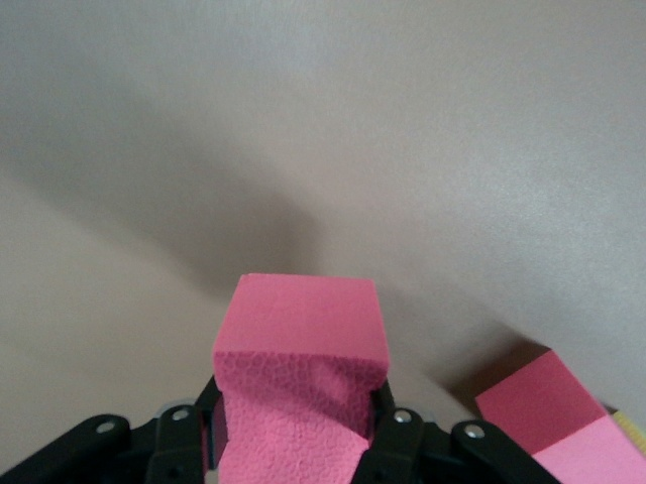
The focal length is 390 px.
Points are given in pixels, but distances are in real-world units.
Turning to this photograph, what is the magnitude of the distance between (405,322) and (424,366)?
3.6 centimetres

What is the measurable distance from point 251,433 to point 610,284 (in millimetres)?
224

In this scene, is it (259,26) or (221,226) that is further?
(221,226)

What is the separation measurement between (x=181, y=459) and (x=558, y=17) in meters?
0.242

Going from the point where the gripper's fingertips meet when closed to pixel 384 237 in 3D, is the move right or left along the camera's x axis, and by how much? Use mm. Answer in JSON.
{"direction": "right", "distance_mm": 45}

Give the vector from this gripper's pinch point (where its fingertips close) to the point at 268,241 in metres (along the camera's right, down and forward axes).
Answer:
(-0.025, -0.065, 0.076)

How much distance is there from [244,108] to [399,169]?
93 mm

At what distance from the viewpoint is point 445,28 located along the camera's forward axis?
19.7cm

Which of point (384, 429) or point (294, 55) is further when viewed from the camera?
point (294, 55)

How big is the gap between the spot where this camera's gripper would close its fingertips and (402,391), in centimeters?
12.6

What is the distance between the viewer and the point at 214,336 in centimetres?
26.4

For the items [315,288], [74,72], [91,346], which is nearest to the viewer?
[315,288]

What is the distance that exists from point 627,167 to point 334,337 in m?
0.194

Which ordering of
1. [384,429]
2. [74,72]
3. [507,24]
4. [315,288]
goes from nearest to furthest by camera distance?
1. [384,429]
2. [315,288]
3. [507,24]
4. [74,72]

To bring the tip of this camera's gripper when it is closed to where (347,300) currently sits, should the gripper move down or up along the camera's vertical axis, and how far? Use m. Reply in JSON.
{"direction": "up", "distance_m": 0.041}

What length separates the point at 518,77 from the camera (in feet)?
0.660

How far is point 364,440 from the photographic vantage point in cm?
13.4

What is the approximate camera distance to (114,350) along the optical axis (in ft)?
0.902

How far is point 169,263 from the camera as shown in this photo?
0.820 feet

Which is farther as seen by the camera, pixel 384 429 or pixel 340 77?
pixel 340 77

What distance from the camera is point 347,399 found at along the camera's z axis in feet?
0.420

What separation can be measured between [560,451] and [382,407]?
130 mm

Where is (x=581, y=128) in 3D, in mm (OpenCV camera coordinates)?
(136, -63, 206)

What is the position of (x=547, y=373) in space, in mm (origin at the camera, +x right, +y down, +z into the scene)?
(134, 77, 235)

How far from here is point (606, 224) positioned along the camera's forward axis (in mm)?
221

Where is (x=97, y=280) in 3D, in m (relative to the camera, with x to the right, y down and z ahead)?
(-0.152, 0.023, 0.258)

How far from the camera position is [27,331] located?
10.86 inches
